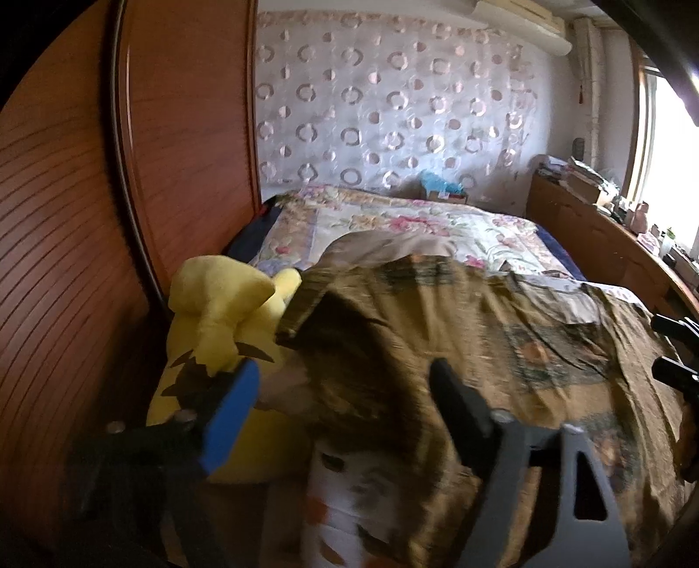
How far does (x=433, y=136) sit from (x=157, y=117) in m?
1.797

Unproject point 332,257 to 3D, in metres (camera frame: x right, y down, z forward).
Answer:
(-0.011, -0.041, 0.291)

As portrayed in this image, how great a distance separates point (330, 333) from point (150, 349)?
1.714 feet

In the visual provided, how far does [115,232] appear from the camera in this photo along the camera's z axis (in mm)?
356

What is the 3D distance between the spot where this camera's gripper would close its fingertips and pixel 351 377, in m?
0.043

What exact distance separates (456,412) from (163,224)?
2.028 ft

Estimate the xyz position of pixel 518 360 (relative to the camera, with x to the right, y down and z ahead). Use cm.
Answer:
(17.0, 6.3, 21.6)

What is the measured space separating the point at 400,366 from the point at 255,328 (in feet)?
0.836

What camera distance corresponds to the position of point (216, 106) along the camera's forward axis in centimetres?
60.1

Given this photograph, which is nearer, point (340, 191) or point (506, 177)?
point (340, 191)

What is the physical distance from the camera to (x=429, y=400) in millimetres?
139

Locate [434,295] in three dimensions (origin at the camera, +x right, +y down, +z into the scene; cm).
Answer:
(8.3, 0.0, 23.5)

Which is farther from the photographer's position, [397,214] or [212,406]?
[397,214]

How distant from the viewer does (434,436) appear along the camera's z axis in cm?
12.7

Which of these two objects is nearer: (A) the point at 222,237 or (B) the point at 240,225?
(A) the point at 222,237

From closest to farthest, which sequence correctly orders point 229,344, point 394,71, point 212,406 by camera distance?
1. point 212,406
2. point 229,344
3. point 394,71

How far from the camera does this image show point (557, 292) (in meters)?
0.313

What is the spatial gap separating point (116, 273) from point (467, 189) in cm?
214.5

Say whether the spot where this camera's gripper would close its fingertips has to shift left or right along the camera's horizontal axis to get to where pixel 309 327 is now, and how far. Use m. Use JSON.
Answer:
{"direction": "left", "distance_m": 0.023}

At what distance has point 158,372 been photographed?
0.503 meters

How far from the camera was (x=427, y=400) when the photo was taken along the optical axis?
0.455ft

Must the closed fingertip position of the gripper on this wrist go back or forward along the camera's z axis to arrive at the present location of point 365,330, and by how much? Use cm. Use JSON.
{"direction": "forward", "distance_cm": 4.3}

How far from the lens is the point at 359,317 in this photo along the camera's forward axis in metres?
0.176

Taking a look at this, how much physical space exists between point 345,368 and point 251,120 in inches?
41.82

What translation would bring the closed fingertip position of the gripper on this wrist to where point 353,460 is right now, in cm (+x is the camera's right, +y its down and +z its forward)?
(0.7, 6.9, 1.7)

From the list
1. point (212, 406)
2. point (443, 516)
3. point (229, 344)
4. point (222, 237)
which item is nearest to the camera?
point (212, 406)

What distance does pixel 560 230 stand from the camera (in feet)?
4.726
